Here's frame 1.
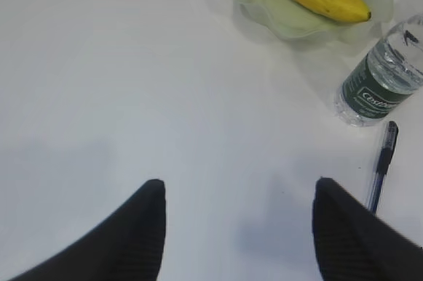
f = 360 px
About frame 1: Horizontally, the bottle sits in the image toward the right.
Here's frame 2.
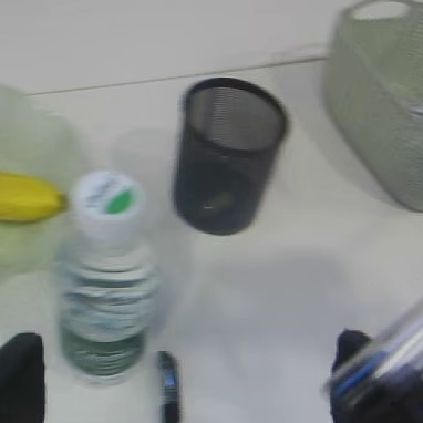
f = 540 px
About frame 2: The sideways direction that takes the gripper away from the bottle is right.
